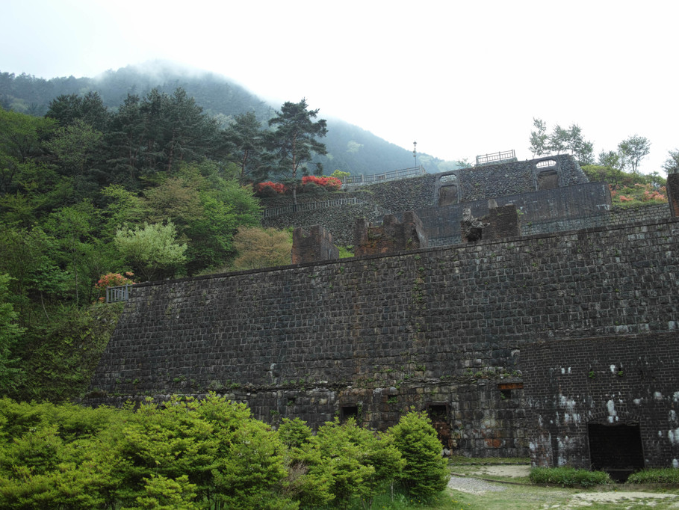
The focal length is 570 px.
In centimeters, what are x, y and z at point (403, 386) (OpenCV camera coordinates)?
(185, 377, 1633)

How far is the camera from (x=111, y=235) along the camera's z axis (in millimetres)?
34167

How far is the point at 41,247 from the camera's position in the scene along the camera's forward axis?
29872 mm

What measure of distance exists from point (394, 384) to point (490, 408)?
2740 millimetres

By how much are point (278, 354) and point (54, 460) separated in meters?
9.77

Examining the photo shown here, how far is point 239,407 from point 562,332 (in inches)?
386

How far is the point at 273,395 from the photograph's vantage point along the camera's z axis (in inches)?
694

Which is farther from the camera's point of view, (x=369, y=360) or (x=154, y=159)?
(x=154, y=159)

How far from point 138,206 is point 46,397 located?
16.4m

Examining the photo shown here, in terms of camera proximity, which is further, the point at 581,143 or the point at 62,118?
the point at 581,143

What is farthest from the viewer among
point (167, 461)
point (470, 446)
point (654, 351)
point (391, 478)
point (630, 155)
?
point (630, 155)

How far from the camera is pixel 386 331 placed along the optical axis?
17343 mm

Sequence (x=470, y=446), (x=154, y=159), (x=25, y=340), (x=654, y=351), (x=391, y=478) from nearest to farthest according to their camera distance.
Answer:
(x=391, y=478), (x=654, y=351), (x=470, y=446), (x=25, y=340), (x=154, y=159)

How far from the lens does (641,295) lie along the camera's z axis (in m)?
15.2

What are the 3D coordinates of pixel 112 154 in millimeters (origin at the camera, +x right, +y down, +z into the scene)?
(-16934, -7493, 42420)

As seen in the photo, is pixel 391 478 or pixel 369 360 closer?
pixel 391 478

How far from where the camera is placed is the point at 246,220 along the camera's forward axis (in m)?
40.4

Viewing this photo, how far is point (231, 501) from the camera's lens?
7751mm

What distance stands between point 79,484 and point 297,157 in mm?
44417

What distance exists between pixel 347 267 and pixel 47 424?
979 centimetres

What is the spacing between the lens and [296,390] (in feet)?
57.3

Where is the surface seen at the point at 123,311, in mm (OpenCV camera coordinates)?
(-8174, 2136, 21538)

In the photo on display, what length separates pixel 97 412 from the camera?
15036 mm
